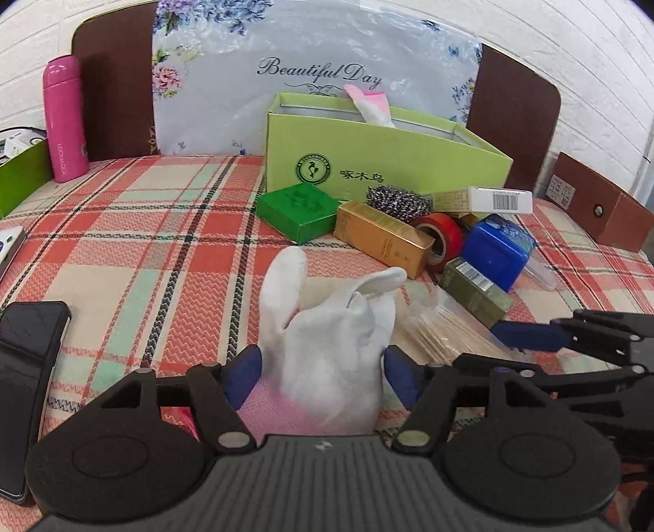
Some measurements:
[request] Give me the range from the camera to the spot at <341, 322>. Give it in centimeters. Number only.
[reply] 14.2
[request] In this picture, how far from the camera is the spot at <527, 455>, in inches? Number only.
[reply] 1.7
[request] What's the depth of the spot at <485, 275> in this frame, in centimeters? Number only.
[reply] 22.6
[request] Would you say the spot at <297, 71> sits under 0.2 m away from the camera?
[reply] No.
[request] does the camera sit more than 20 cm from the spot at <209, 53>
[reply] Yes.
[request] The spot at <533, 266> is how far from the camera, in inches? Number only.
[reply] 11.3
